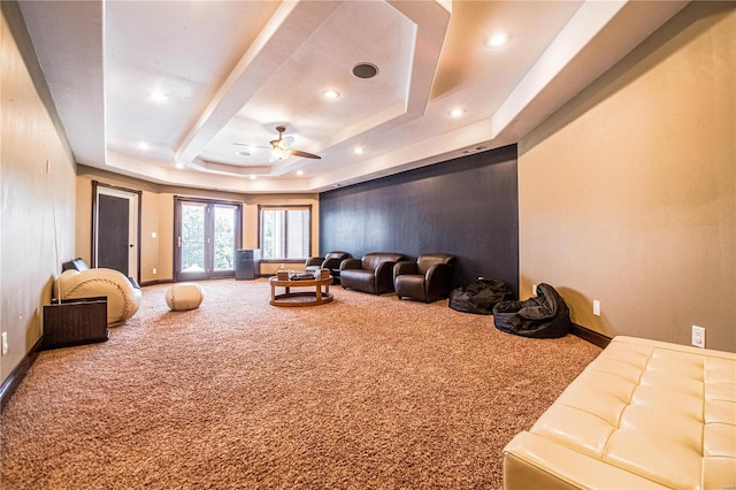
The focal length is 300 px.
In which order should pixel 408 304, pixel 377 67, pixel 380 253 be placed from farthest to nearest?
1. pixel 380 253
2. pixel 408 304
3. pixel 377 67

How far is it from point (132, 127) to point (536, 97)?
5.51 metres

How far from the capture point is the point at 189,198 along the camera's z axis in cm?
765

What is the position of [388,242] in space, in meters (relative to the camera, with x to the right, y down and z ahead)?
(0.44, -0.06, 6.55)

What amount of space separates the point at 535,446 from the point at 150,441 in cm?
166

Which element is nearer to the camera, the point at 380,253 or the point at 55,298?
the point at 55,298

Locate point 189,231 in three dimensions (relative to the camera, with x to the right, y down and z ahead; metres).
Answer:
(-4.60, -0.34, 7.70)

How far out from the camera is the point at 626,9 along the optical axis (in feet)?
6.36

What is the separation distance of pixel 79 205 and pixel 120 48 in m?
4.16

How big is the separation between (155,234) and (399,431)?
7.79 metres

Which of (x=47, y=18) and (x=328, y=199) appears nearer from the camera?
(x=47, y=18)

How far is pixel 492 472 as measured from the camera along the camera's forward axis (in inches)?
48.7

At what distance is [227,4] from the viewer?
221 cm

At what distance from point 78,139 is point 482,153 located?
5.97 metres

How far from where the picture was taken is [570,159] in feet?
10.4

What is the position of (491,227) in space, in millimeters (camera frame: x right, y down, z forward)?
(1955, -282, 4734)

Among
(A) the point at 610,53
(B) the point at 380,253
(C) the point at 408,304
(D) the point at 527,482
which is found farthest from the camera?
(B) the point at 380,253

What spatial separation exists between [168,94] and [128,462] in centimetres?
381

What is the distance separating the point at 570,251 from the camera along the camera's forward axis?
125 inches

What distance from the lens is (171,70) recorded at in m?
3.07

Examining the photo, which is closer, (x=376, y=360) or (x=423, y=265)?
(x=376, y=360)

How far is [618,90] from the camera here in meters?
2.55

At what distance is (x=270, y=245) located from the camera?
872cm
